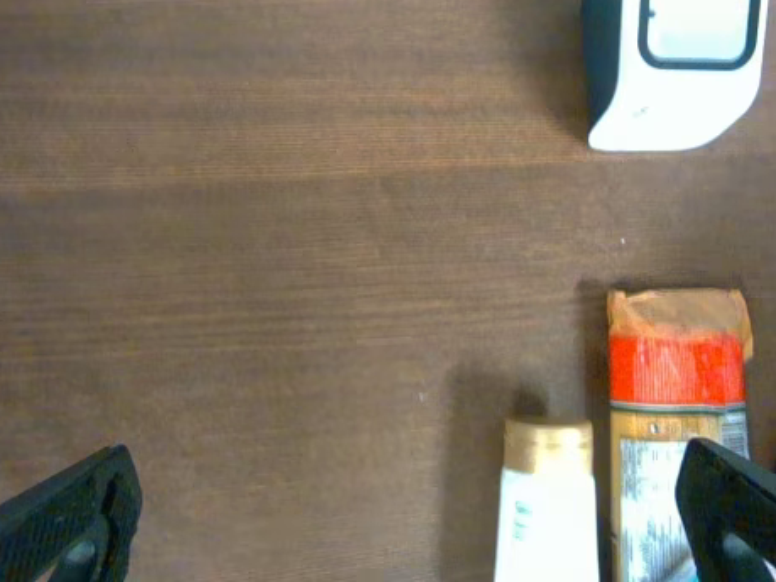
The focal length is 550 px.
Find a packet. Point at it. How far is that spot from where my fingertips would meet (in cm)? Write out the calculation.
Where the fingertips would meet: at (407, 474), depth ~ 9.5 cm
Packet: at (678, 329), depth ~ 33.1 cm
Ahead = object depth - fingertip depth = 33.1 - 9.5 = 23.6 cm
Right of the fingertips ~ 16.2 cm
Down from the fingertips ~ -0.4 cm
Straight-line distance = sqrt(ahead**2 + right**2 + down**2) = sqrt(23.6**2 + 16.2**2 + (-0.4)**2) = 28.6 cm
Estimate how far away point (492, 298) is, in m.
0.345
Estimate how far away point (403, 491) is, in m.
0.321
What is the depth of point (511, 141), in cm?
36.1
